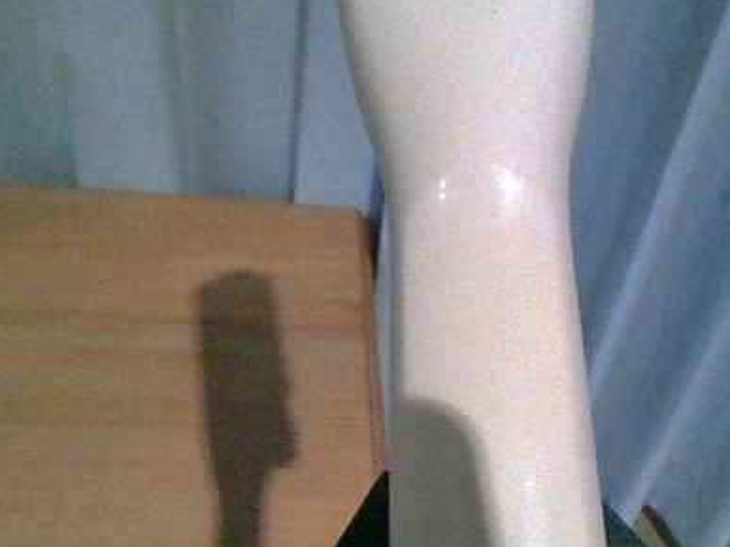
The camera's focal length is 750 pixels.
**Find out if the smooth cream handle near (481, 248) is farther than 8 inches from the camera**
no

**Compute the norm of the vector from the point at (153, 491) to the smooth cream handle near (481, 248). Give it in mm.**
409 millimetres

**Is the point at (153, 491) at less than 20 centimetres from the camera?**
no

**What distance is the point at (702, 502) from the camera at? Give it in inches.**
40.7 inches

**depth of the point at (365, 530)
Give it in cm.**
8.2 centimetres

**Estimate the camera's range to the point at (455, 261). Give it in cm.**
8.4 centimetres

